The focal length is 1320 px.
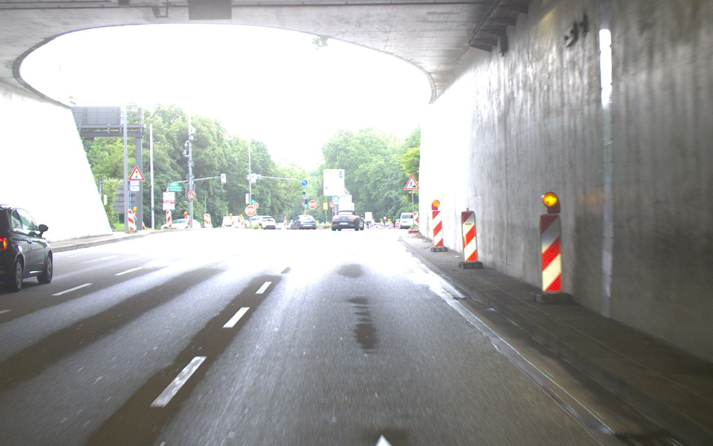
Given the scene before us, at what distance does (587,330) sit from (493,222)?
1584 cm

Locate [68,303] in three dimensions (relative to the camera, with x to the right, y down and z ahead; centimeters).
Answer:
(-416, 116, 1904)

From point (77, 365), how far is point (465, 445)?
5.16 metres

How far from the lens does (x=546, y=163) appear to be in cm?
2080

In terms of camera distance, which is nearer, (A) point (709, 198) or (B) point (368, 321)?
(A) point (709, 198)

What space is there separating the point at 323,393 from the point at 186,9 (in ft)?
50.2

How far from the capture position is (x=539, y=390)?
10.4m

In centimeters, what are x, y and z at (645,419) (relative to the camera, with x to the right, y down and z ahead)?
(195, 132, 890)

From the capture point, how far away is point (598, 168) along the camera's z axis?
16375 mm

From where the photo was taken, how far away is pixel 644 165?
13.8 m

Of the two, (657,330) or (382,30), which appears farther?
(382,30)

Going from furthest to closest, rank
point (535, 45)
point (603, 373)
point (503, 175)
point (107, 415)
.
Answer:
point (503, 175)
point (535, 45)
point (603, 373)
point (107, 415)

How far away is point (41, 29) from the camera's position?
1064 inches

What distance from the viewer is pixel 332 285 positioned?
75.7ft

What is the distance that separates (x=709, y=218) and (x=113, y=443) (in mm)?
5671

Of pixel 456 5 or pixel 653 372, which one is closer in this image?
pixel 653 372

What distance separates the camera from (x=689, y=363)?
10717mm

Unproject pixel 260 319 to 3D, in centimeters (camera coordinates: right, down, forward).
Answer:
(-122, 121, 1666)

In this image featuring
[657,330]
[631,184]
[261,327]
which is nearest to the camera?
[657,330]

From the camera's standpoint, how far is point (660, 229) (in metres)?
13.1

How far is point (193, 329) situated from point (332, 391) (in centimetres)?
518

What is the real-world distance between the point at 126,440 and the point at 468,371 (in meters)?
3.92

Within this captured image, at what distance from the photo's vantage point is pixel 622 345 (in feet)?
40.0
